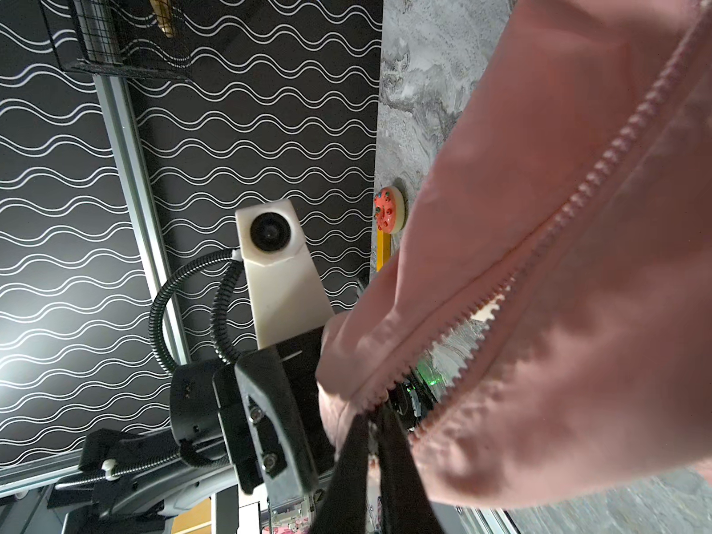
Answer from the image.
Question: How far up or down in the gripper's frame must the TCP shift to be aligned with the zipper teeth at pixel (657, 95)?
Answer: Go 8.8 centimeters up.

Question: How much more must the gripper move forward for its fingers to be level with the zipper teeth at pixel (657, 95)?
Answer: Roughly 3.1 centimeters ahead of the tips.

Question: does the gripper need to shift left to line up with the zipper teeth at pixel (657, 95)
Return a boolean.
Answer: false

